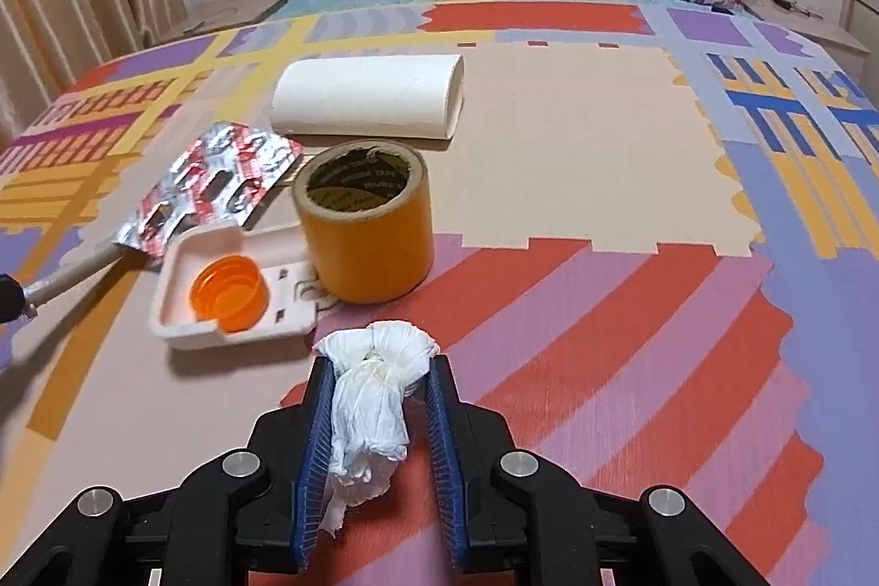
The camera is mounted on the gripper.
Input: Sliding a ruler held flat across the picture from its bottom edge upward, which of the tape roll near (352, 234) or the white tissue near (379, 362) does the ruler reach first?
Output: the white tissue
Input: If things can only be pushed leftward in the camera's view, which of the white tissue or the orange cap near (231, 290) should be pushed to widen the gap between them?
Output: the orange cap
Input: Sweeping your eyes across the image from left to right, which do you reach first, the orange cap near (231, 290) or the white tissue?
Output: the orange cap
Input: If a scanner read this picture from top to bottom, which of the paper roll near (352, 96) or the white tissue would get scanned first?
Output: the paper roll
